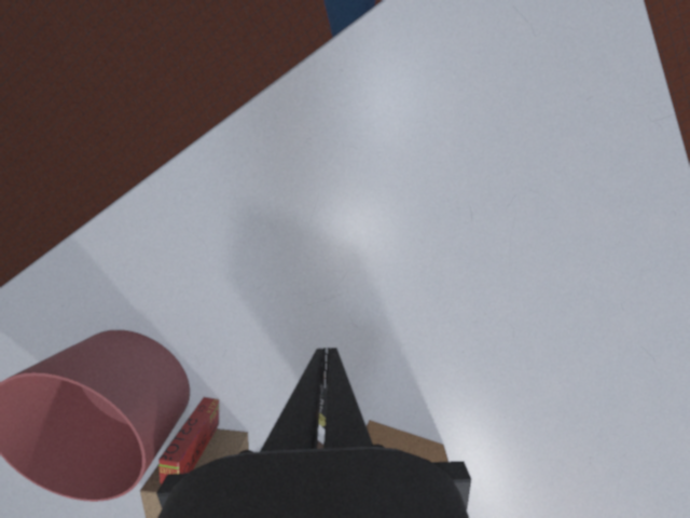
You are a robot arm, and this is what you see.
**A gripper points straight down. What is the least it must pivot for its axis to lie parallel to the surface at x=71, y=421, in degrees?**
5°

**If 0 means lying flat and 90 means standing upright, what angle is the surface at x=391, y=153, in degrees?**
0°

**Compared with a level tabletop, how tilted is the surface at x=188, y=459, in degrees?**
89°

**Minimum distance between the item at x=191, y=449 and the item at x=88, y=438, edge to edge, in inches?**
0.4 inches

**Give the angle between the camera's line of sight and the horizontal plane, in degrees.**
73°

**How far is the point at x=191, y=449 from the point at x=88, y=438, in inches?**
5.3 inches

